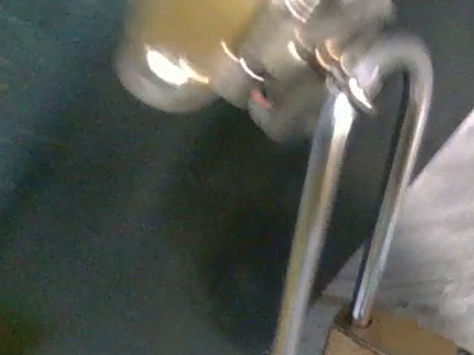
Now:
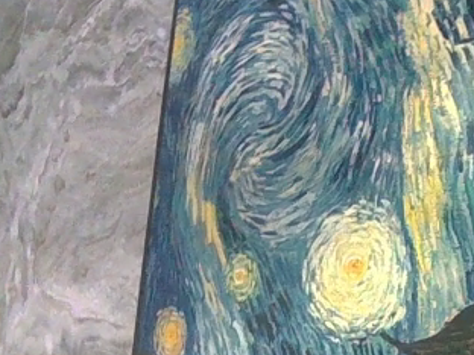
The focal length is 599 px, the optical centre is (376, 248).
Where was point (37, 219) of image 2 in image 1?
out of view
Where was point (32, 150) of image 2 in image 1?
out of view
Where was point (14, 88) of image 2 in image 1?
out of view
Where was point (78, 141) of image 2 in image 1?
out of view
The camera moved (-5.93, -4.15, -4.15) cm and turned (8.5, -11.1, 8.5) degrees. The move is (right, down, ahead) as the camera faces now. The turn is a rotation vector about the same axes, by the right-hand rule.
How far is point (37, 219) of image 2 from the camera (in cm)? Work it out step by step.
Same point in image 1: out of view, so can't triangulate
Estimated depth ≈ 43.1 cm
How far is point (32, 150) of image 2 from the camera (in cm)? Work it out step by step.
Same point in image 1: out of view, so can't triangulate
Estimated depth ≈ 44.4 cm
